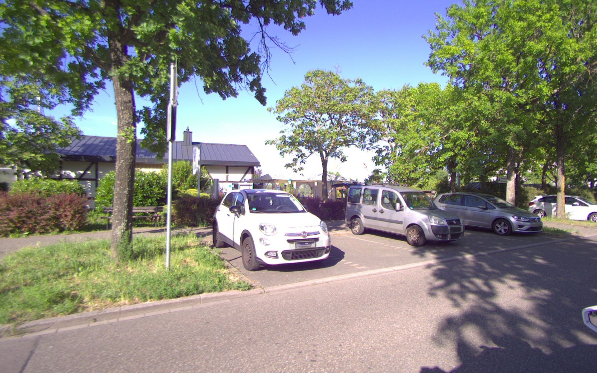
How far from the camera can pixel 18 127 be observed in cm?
1285

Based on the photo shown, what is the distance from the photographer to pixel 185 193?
1325 centimetres

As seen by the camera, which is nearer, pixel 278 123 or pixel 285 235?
pixel 285 235

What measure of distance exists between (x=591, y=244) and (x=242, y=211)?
10519mm

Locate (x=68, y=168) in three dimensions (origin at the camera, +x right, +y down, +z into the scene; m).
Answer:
(-12.43, -1.05, 16.38)

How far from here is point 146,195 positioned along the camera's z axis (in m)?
12.7

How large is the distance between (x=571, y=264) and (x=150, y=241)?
9.86m

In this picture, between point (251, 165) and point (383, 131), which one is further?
point (251, 165)

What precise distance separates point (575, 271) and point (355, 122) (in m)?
15.4

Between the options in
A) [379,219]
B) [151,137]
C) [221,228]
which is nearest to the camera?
[221,228]

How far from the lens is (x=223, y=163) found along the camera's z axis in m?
18.9

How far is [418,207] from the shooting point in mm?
9440

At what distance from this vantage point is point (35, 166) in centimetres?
1453

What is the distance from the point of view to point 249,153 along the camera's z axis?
2080 centimetres

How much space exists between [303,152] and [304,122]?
1.78 metres

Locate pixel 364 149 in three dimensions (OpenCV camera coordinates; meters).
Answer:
(4.16, -2.42, 19.84)

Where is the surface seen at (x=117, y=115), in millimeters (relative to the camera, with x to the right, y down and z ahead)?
(-3461, -1325, 5783)

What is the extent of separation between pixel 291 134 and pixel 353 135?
4400mm

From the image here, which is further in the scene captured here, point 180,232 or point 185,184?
point 185,184

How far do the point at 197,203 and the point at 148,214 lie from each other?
217cm

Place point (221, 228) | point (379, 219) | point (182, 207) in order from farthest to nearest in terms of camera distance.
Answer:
point (182, 207) → point (379, 219) → point (221, 228)

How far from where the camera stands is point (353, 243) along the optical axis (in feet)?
29.5

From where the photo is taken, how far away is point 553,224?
13194mm
